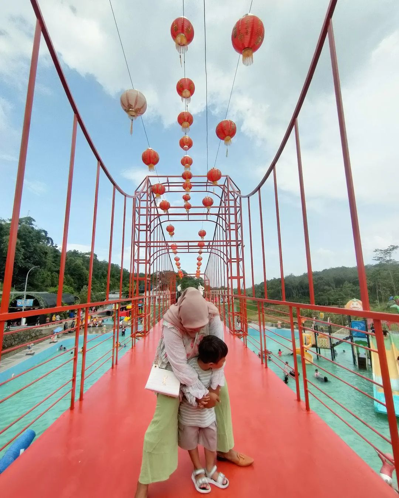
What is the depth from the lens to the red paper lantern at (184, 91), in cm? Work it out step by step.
Edges: (186, 77), (186, 101)
True size across the line of sight ≈ 36.4 cm
Apparent size = 101 - 77 = 24 px
Focal length ≈ 250 px
Depth = focal length * true size / apparent size = 250 * 36.4 / 24 = 379.2 cm
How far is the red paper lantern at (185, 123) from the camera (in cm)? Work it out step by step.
Edges: (185, 110), (185, 132)
True size across the line of sight ≈ 37.6 cm
Apparent size = 132 - 110 = 22 px
Depth = focal length * true size / apparent size = 250 * 37.6 / 22 = 427.3 cm
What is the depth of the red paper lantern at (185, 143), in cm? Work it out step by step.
Edges: (181, 138), (190, 148)
True size across the line of sight ≈ 26.9 cm
Apparent size = sqrt((190 - 181)^2 + (148 - 138)^2) = 13 px
Depth = focal length * true size / apparent size = 250 * 26.9 / 13 = 517.3 cm
